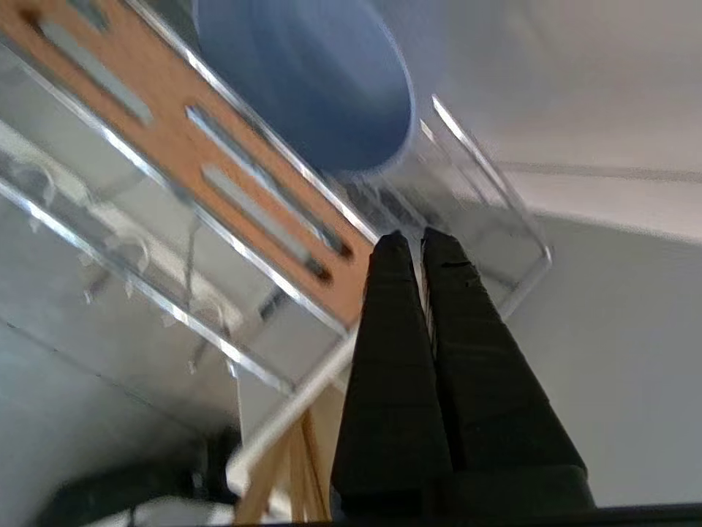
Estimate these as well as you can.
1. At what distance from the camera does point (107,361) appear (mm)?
816 mm.
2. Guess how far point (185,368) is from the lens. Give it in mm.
853 mm.
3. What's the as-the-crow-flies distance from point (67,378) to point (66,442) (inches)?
4.8 in.
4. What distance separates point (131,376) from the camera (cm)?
83.4 cm.
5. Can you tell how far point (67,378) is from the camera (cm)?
80.8 cm.
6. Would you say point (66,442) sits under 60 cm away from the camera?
Nope.
